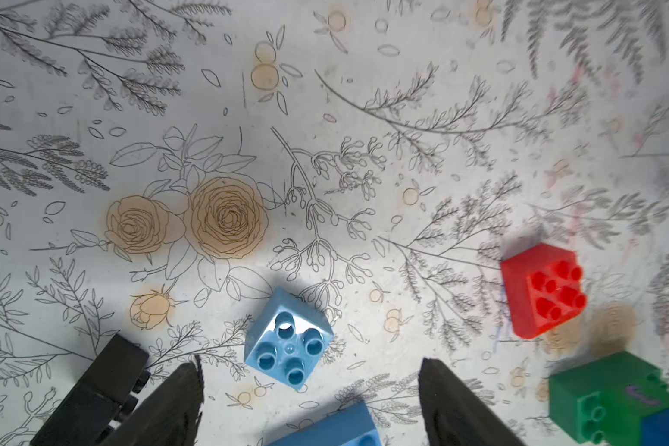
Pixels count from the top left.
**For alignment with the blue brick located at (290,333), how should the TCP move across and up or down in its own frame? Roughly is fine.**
Left by 1 cm; down by 2 cm.

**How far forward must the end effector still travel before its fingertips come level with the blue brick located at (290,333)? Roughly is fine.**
3 cm.

